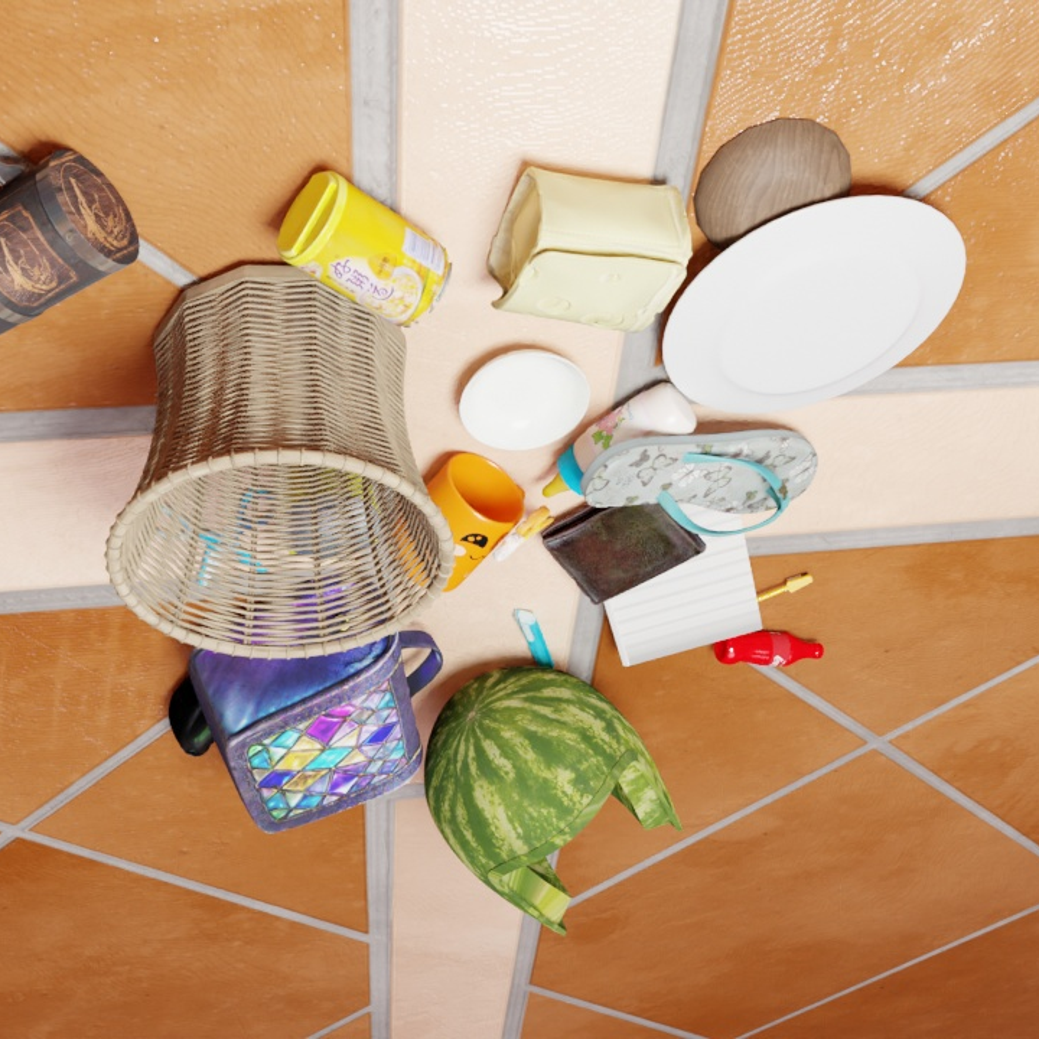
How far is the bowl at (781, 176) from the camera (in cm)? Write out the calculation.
Opposite edges: (694, 216), (846, 147)
Physical size parallel to the image plane ≈ 11.9 cm
Size in pixels = √((846 − 694)² + (216 − 147)²) = 167 px
Focal length ≈ 1320 px
Distance from the camera = focal length × physical size ÷ size in pixels = 1320 × 11.9 ÷ 167 = 94.1 cm
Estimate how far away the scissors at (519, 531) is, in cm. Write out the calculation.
Opposite edges: (491, 557), (551, 510)
Physical size parallel to the image plane ≈ 6.5 cm
Size in pixels = √((551 − 491)² + (557 − 510)²) = 76 px
Distance from the camera = focal length × physical size ÷ size in pixels = 1320 × 6.5 ÷ 76 = 112.9 cm
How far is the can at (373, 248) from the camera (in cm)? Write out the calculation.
Opposite edges: (290, 204), (435, 300)
Physical size parallel to the image plane ≈ 11.8 cm
Size in pixels = √((435 − 290)² + (300 − 204)²) = 174 px
Distance from the camera = focal length × physical size ÷ size in pixels = 1320 × 11.8 ÷ 174 = 89.5 cm
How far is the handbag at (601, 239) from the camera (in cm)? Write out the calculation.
Opposite edges: (492, 240), (687, 272)
Physical size parallel to the image plane ≈ 13.9 cm
Size in pixels = √((687 − 492)² + (272 − 240)²) = 198 px
Distance from the camera = focal length × physical size ÷ size in pixels = 1320 × 13.9 ÷ 198 = 92.7 cm
